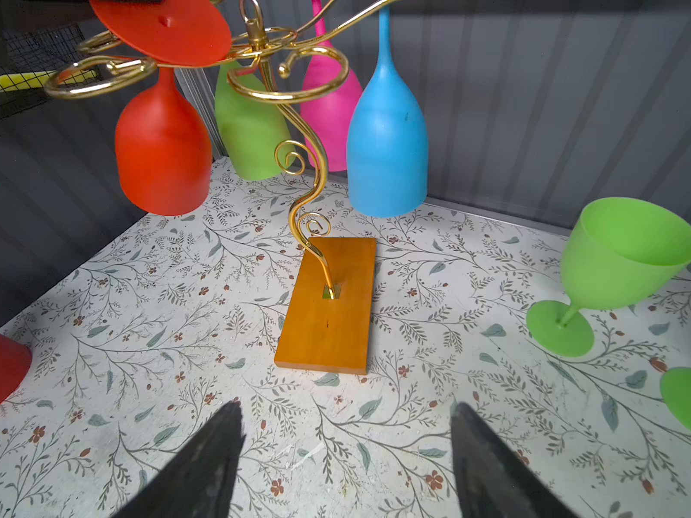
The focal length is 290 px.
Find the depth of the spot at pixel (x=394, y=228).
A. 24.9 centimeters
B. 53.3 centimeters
B. 53.3 centimeters
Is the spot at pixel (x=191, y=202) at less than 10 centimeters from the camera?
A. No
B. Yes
A. No
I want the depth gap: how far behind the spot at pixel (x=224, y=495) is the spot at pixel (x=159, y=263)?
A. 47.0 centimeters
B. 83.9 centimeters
A. 47.0 centimeters
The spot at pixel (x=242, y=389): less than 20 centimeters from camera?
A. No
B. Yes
A. No
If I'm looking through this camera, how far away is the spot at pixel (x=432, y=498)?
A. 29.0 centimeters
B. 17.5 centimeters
A. 29.0 centimeters
